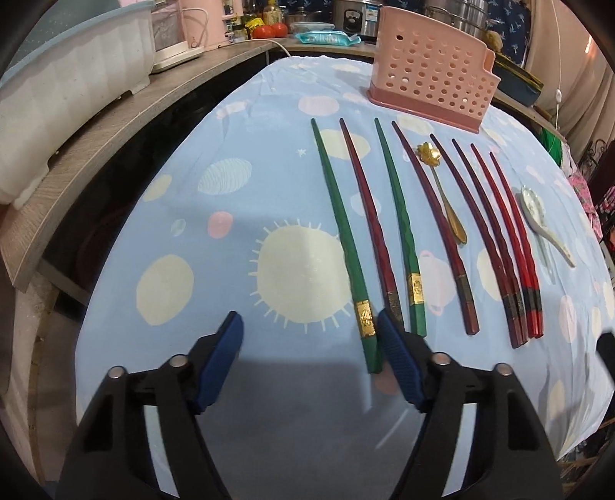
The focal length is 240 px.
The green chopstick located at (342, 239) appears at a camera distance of 150 mm.
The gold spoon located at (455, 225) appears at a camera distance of 157 mm.
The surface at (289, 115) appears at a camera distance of 235 mm.
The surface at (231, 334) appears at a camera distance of 99 mm.
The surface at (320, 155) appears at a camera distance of 195 mm.
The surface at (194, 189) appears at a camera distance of 174 mm.
